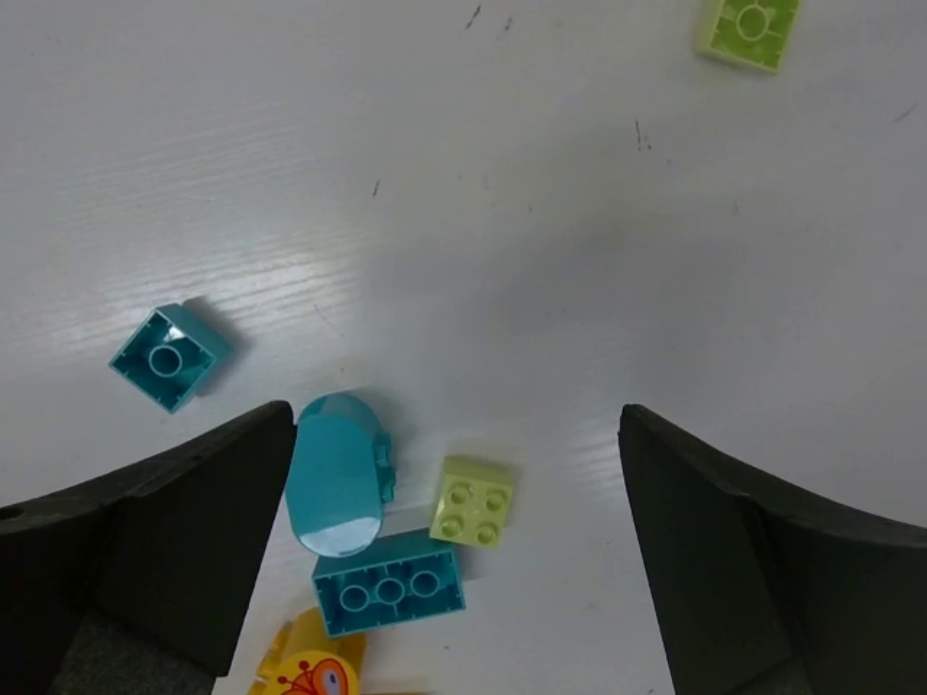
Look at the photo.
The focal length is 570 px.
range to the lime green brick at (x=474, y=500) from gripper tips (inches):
4.4
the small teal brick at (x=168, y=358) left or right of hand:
left
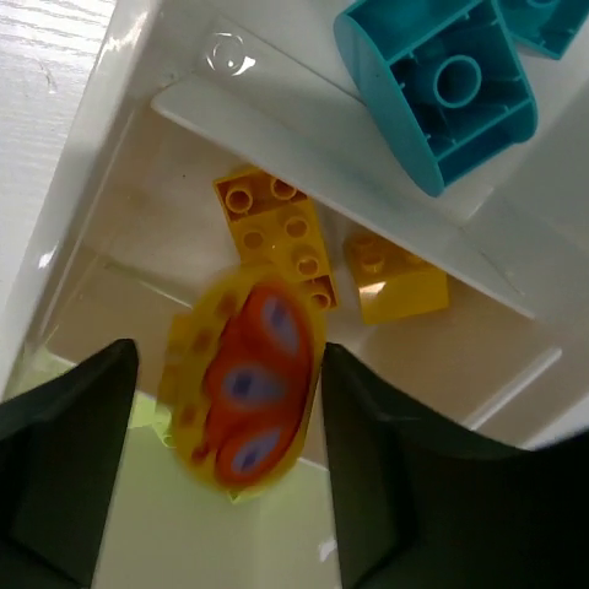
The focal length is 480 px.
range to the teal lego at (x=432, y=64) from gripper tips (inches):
4.0
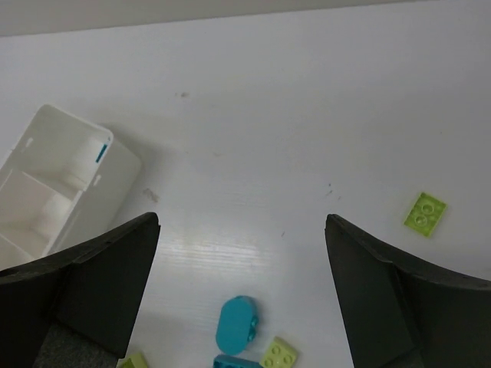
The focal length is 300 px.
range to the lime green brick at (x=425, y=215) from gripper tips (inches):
11.5
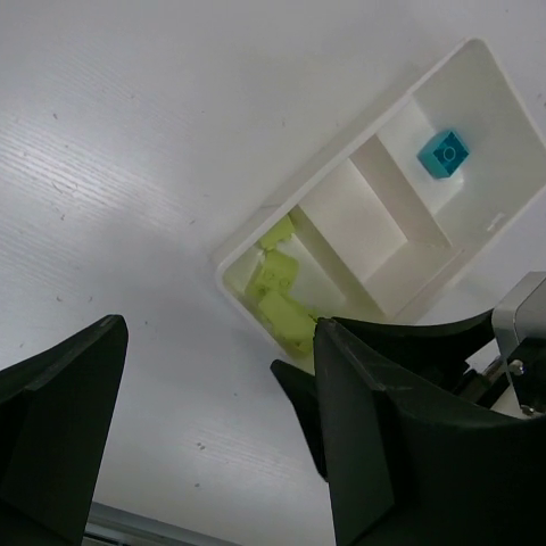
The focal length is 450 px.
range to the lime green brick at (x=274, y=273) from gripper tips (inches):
9.6
